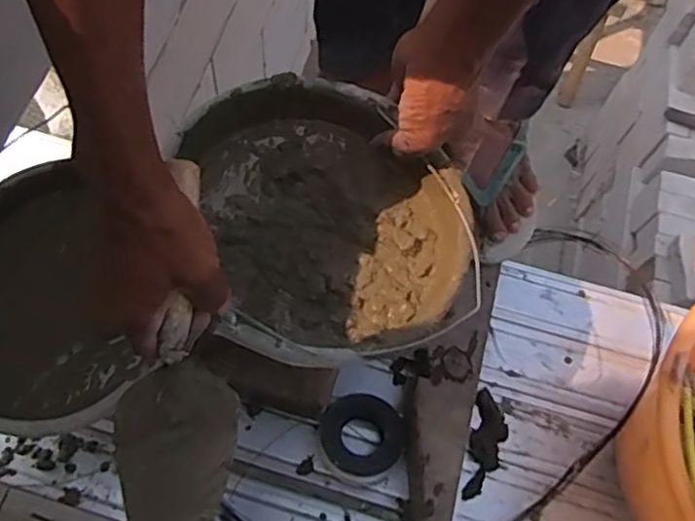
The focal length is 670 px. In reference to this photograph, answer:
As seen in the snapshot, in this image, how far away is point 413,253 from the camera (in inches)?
21.72

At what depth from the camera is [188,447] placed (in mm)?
467

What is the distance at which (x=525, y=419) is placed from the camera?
0.757m

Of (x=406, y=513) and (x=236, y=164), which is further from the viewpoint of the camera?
(x=406, y=513)

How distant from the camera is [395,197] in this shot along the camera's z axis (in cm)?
57.9

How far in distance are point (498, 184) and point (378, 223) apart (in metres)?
0.214

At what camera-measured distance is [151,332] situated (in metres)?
0.439

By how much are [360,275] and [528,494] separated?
1.103 feet

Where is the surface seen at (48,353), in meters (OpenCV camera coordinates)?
(-0.270, 0.083, 0.598)

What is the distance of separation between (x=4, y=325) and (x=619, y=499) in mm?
648

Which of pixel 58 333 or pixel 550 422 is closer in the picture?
pixel 58 333

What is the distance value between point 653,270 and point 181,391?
182.7cm

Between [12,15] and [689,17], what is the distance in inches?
91.18

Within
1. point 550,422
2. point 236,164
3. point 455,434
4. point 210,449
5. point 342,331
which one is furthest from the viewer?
point 550,422

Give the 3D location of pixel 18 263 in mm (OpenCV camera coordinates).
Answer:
(-313, 3, 624)

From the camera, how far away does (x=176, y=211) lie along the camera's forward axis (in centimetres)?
40.9

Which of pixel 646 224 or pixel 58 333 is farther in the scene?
pixel 646 224

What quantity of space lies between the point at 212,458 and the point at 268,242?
18.6 centimetres

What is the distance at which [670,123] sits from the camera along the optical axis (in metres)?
2.207

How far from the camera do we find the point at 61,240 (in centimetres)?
64.1

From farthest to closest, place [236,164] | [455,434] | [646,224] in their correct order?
[646,224]
[455,434]
[236,164]

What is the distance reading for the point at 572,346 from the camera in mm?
797

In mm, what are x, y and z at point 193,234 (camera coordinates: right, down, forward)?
(-98, -17, 417)
